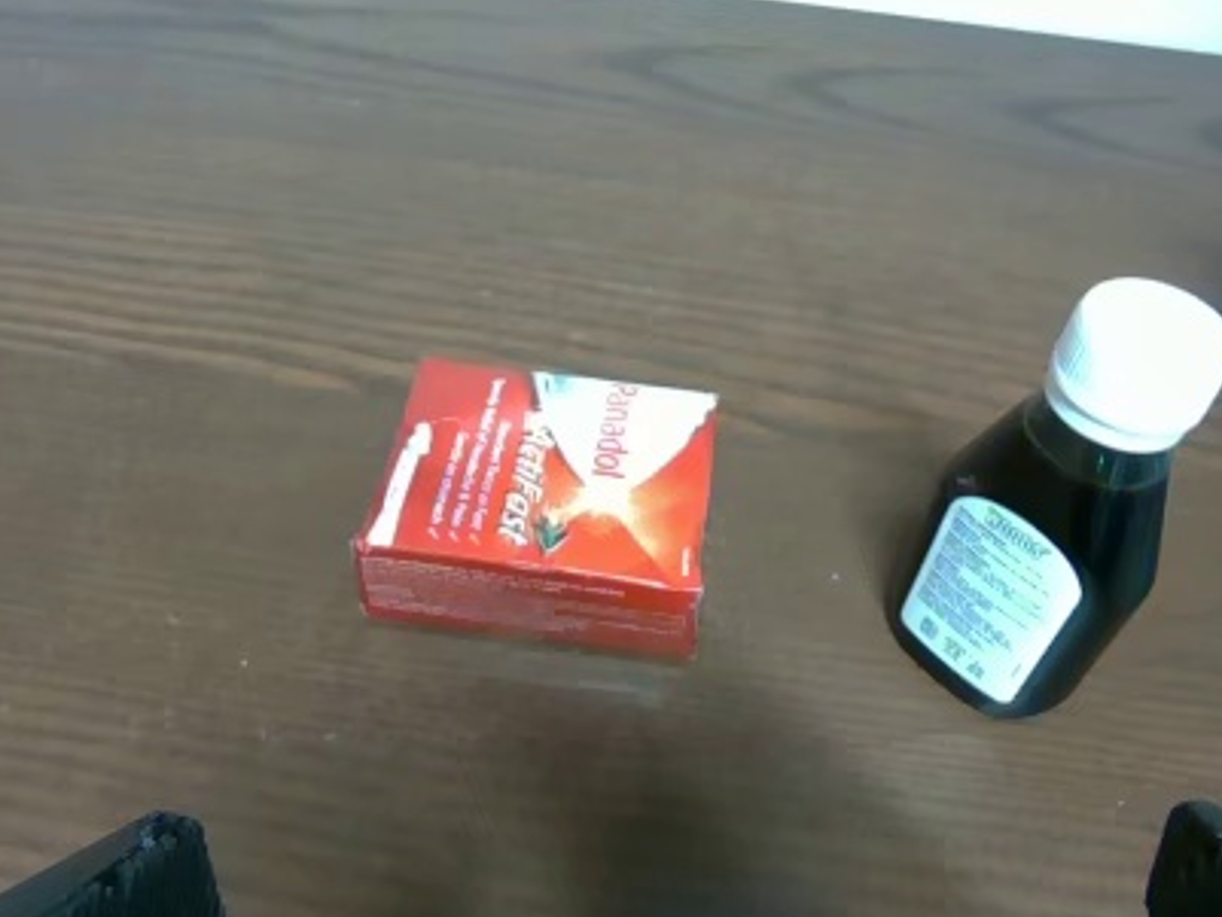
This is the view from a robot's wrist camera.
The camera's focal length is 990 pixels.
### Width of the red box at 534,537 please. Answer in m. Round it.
0.08 m

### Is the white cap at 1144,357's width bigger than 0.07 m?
no

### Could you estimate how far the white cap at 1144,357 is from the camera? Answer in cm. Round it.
18 cm

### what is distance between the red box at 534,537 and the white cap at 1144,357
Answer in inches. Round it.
5 in

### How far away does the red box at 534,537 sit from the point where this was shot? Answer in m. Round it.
0.24 m

